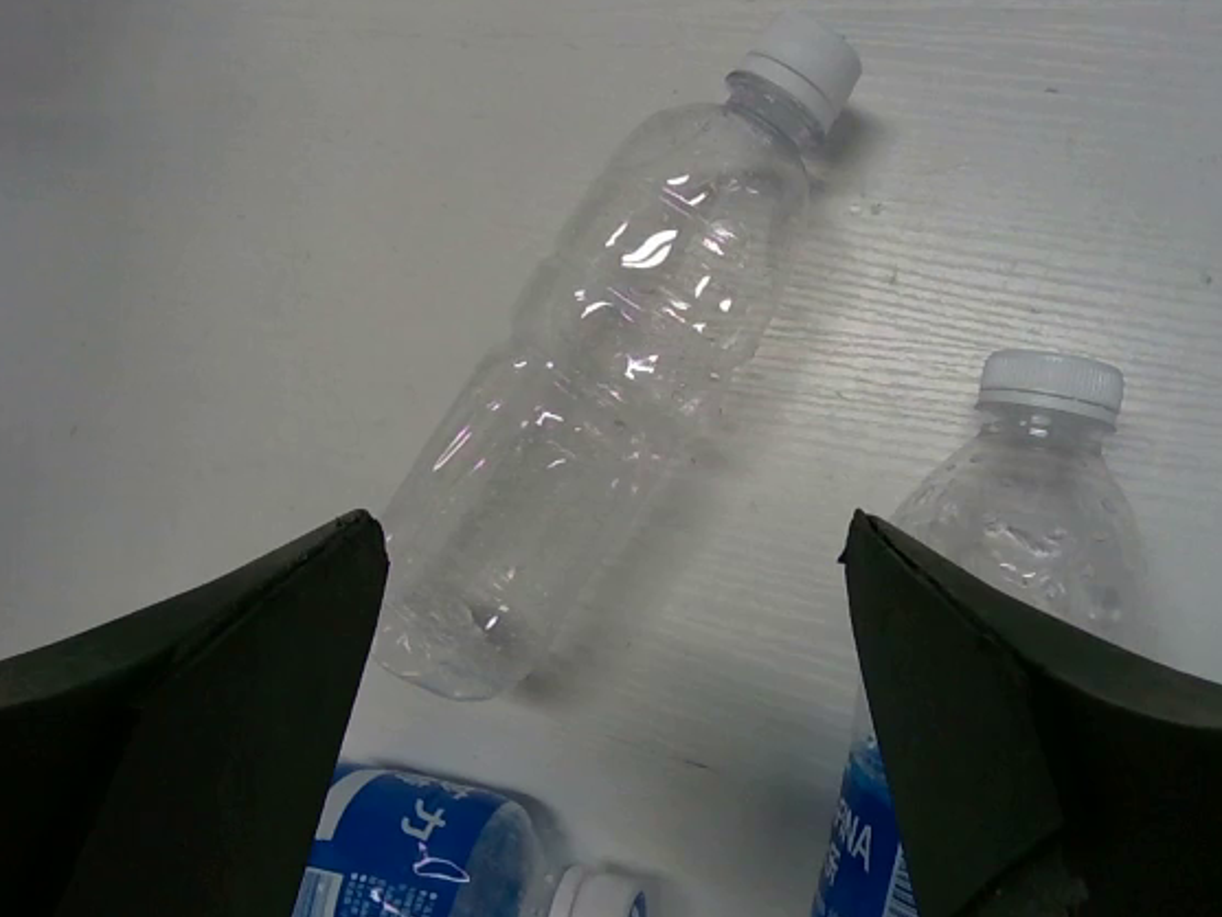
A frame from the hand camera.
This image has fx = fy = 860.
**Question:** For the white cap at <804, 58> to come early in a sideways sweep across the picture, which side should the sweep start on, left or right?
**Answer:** right

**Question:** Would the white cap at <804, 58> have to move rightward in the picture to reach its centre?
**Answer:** no

